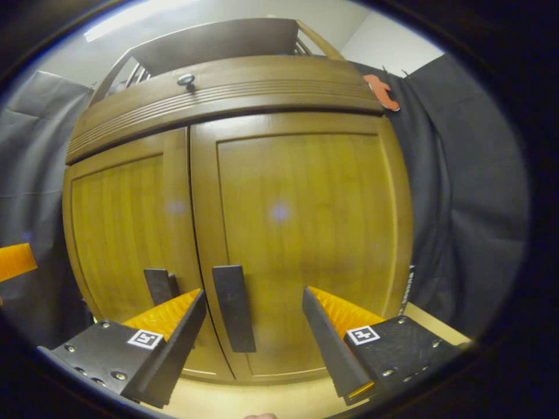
> In this picture, how far from the camera is the spot at column 297, row 304?
[1] 7 cm
[2] 12 cm
[3] 4 cm
[4] 21 cm
4
> In this picture, how far from the camera is the spot at column 387, row 325?
[1] 19 cm
[2] 12 cm
[3] 32 cm
[4] 7 cm
4
> In this picture, how far from the camera is the spot at column 367, row 307?
[1] 11 cm
[2] 22 cm
2
> In this picture, how far from the camera is the spot at column 334, row 311?
[1] 10 cm
[2] 21 cm
[3] 5 cm
[4] 3 cm
1
> In this picture, how far from the camera is the spot at column 282, row 91?
[1] 29 cm
[2] 14 cm
[3] 20 cm
3
